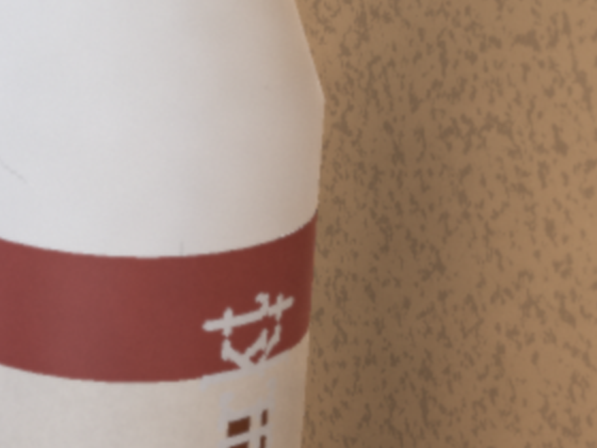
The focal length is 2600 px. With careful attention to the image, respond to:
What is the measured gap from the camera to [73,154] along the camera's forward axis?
268 mm

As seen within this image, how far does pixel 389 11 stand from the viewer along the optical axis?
308 mm

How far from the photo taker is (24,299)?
275 millimetres

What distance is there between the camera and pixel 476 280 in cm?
29.8

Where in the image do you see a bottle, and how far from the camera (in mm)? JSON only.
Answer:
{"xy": [124, 235], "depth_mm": 271}

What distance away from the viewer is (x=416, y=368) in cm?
31.1

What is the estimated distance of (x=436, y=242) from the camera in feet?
0.999
